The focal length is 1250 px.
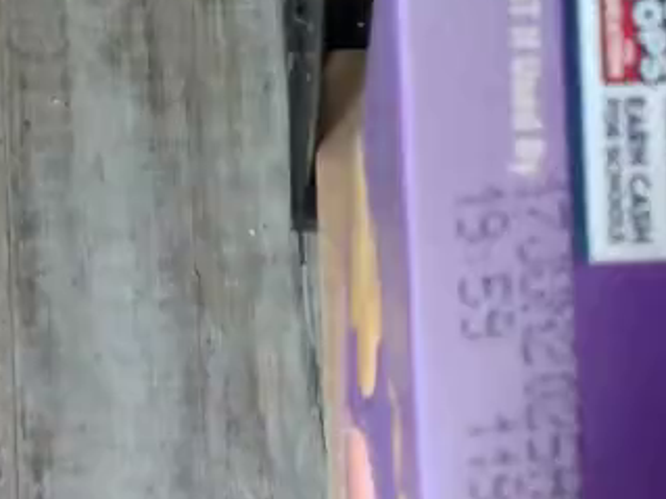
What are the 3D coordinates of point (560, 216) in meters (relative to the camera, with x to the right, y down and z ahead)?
(0.018, -0.003, 0.102)

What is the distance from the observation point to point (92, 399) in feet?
1.207

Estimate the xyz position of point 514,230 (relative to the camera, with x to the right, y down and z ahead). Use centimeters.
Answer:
(1.5, -0.1, 10.2)

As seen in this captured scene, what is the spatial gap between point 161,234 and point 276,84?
5.8 cm

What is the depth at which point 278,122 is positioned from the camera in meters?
0.385

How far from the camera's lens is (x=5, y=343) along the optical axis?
0.369 m

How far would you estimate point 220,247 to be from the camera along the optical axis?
37.7cm

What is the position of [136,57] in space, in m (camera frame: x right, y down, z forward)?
(-0.059, -0.058, 0.384)

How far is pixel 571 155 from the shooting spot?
10.3 cm

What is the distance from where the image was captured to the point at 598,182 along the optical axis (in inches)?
4.04

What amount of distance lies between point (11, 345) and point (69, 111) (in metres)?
0.072

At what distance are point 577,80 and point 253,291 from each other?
0.277 metres

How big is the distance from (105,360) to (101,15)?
0.104 meters

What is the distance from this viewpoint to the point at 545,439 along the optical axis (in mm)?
101

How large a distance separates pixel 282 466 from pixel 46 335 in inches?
3.16

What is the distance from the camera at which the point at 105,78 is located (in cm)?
38.3

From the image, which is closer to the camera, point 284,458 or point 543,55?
point 543,55

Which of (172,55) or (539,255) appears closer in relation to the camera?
(539,255)

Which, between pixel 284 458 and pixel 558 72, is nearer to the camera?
pixel 558 72

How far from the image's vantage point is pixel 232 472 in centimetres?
36.7
